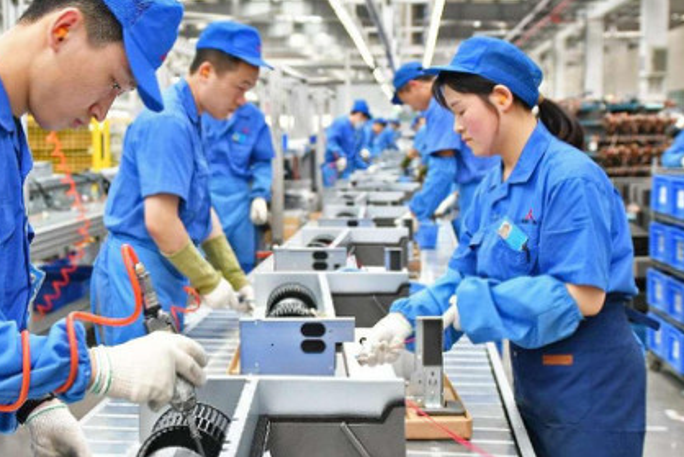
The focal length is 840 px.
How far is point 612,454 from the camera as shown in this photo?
6.55 ft

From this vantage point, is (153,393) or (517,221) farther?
(517,221)

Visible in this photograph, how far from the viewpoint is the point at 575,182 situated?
6.23ft

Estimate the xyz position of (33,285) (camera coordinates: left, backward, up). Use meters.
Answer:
(0.53, -1.42, -0.10)

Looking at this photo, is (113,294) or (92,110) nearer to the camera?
(92,110)

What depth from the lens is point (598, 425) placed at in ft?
6.55

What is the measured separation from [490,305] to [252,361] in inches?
22.8

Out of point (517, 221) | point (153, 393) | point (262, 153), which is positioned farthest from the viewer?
point (262, 153)

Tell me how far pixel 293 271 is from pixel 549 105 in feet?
3.32

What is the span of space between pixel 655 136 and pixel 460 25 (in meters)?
9.30

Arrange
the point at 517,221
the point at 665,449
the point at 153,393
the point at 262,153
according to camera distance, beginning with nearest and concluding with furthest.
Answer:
the point at 153,393
the point at 517,221
the point at 665,449
the point at 262,153

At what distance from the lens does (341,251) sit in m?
3.02

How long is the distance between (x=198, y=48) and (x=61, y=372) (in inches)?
77.7

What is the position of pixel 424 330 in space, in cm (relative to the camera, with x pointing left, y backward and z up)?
(-20, -208, -25)

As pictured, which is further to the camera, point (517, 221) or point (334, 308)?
point (334, 308)

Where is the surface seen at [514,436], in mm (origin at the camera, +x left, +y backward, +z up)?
(-427, -2120, -517)

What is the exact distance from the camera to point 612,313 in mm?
2034

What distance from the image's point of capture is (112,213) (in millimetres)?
2815

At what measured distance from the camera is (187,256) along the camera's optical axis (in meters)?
2.72

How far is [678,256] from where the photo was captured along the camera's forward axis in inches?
217

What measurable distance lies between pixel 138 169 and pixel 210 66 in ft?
1.46

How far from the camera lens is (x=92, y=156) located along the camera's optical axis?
22.6ft

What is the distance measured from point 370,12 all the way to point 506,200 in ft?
14.5
